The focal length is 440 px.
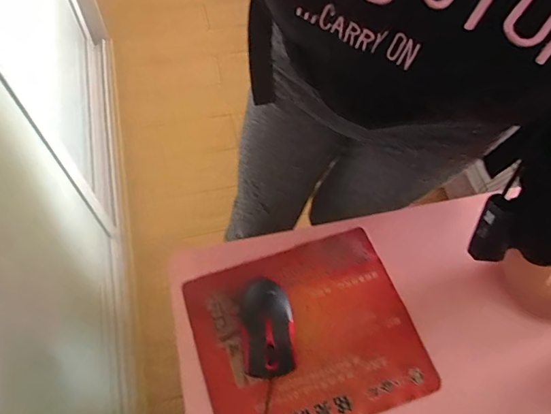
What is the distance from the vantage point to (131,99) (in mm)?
1417

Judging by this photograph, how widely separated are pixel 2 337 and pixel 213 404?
244 millimetres

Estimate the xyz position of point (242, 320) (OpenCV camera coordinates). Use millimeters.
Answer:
(-36, 122, 474)

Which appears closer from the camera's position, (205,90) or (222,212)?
(222,212)

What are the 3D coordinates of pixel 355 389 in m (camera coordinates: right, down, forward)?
(0.084, 0.192, 0.460)

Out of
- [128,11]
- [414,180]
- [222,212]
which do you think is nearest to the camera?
[414,180]

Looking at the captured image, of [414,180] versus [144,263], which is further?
[144,263]

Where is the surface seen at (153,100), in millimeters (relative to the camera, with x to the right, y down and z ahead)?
(-403, -352, 1447)

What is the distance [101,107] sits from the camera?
1.320m

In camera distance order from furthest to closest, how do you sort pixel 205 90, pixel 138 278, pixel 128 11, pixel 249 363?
1. pixel 128 11
2. pixel 205 90
3. pixel 138 278
4. pixel 249 363

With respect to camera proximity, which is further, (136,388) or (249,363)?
(136,388)

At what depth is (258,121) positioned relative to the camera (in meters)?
0.640

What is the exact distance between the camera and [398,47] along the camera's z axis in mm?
294

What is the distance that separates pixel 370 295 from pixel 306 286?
7.5 cm

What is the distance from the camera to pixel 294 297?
0.502 metres

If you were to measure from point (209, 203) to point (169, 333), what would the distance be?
39.0 cm

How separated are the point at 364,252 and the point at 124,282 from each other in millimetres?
742

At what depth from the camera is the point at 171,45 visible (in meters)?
1.590

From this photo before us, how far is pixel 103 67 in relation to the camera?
1387 mm

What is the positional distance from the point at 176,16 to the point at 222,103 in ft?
1.531

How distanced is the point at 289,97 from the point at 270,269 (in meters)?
0.238

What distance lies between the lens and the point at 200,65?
5.078 feet

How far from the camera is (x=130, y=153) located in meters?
1.339
